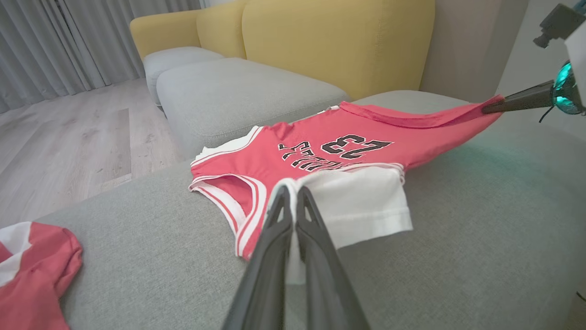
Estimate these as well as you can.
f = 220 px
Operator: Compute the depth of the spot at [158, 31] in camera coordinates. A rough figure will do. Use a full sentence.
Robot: As far as I can tell, the spot at [158, 31] is 85 inches from the camera.
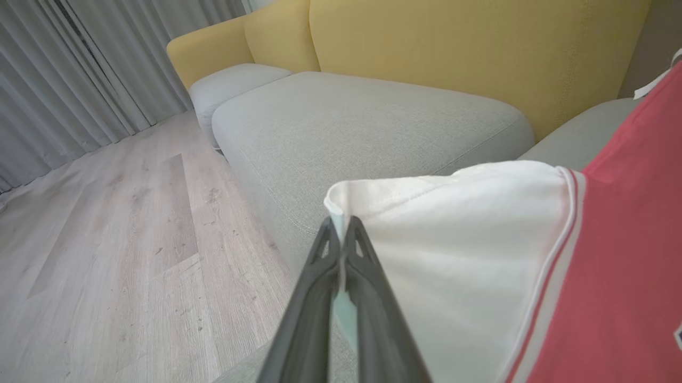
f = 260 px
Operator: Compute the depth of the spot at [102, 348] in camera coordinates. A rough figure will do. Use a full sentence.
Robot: As far as I can tell, the spot at [102, 348] is 28 inches from the camera.
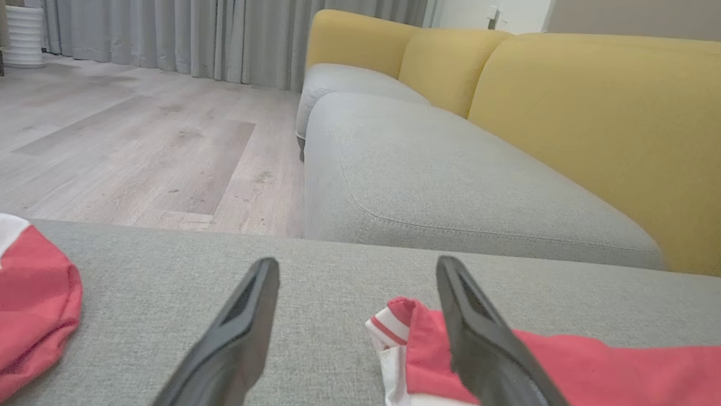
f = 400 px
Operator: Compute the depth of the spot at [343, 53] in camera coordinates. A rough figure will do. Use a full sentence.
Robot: As far as I can tell, the spot at [343, 53] is 104 inches from the camera.
